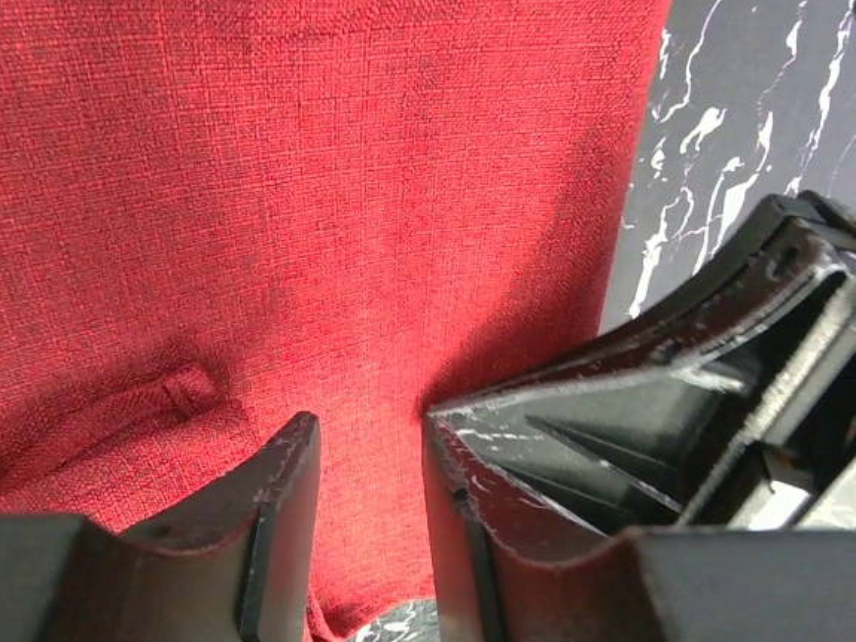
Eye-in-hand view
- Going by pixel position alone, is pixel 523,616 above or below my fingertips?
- Pixel 523,616 appears below the fingertips in the image.
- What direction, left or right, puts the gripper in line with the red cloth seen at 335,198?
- Pretty sure it's left.
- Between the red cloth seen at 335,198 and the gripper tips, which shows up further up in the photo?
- The red cloth seen at 335,198 is further up in the photo.
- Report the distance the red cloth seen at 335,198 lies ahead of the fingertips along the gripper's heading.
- Around 0.043 metres to go.
